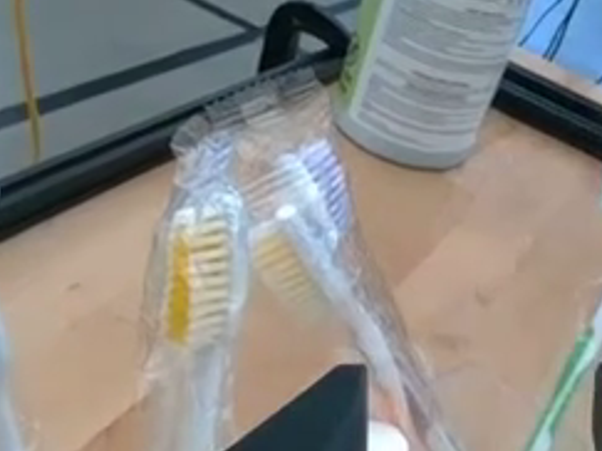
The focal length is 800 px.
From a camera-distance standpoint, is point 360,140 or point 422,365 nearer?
point 422,365

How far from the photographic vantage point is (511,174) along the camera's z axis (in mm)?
589

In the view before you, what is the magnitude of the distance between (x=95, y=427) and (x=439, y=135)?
314 mm

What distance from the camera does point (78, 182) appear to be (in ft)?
1.429

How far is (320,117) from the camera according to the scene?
582 mm

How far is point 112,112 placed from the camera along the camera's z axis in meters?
2.226

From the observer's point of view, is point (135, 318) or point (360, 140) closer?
point (135, 318)

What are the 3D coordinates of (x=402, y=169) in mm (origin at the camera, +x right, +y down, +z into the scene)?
(72, -39, 556)

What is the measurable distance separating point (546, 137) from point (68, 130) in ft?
5.417

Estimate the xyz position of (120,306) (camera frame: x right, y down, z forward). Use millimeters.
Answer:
(-82, 38, 384)

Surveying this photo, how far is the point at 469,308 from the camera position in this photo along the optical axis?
1.456 ft

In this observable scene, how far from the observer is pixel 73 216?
0.432 m

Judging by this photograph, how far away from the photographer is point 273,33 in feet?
2.244

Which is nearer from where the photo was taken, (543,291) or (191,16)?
(543,291)

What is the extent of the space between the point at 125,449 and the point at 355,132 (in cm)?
30.7

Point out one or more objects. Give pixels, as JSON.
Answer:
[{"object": "green toothbrush", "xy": [593, 330]}]

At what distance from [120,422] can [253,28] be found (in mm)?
2715

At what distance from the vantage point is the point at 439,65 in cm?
51.5
